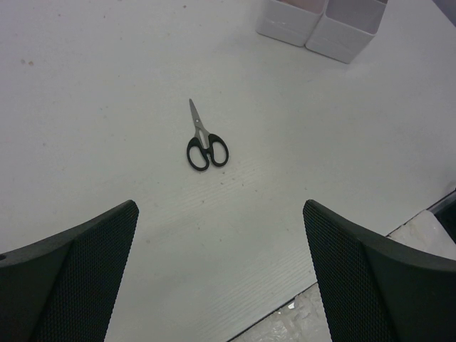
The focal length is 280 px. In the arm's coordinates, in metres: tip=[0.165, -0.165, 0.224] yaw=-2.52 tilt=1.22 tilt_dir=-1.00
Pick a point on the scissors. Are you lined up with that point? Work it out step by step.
Scissors: pixel (211, 138)
Spot straight below the gripper: (198, 255)
Gap right in the picture ≈ 0.011 m
Gap up in the picture ≈ 0.162 m
Picture right, in the arm's axes = (cos(yaw), sin(yaw)) = (cos(-2.52), sin(-2.52)) = (-0.813, -0.582)
Picture up, in the arm's axes = (-sin(yaw), cos(yaw)) = (0.582, -0.813)
Move = gap right * picture right + gap up * picture up = 0.011 * (-0.813, -0.582) + 0.162 * (0.582, -0.813) = (0.085, -0.138) m
Goal = tip + move = (0.165, -0.165) + (0.085, -0.138) = (0.250, -0.303) m
Distance to move = sqrt(0.085^2 + (-0.138)^2) = 0.162 m
Lined up (within 0.02 m)? 0.162 >= 0.02, so no
